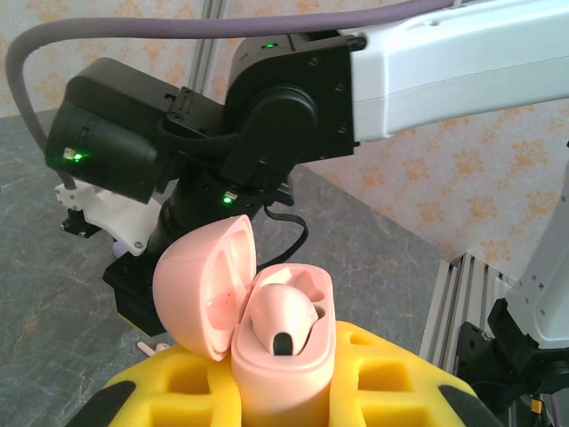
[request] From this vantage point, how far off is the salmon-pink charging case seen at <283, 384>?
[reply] 6.3 centimeters
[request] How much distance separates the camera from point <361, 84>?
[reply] 16.7 centimeters
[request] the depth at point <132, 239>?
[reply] 26.0 centimeters
